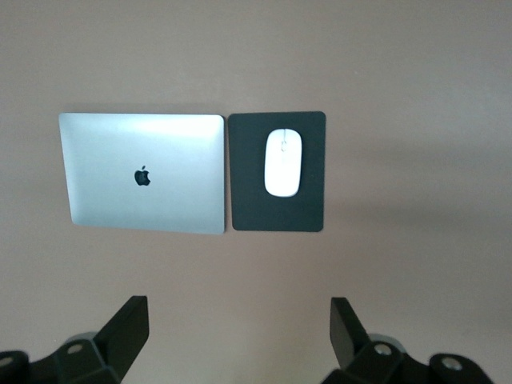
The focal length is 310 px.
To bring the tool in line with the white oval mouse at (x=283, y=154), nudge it right.
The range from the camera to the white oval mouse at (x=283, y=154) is fifty-two centimetres.
